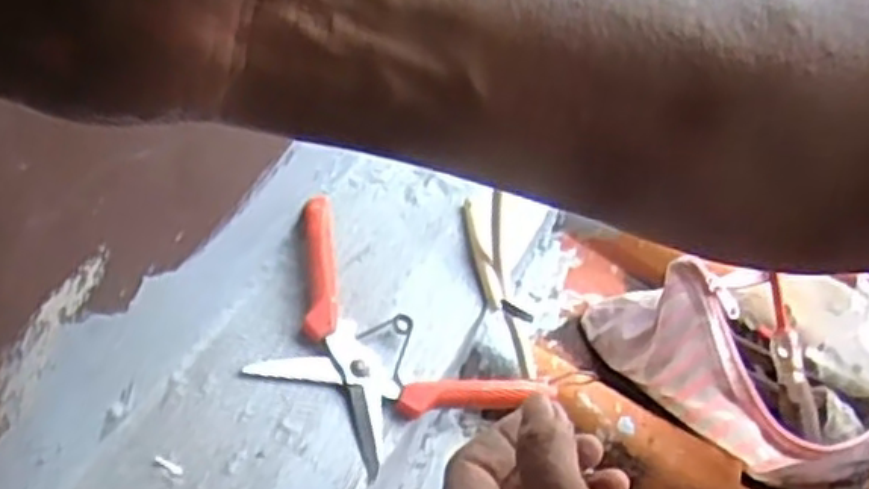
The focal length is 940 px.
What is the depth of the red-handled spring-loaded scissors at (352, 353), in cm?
53.1
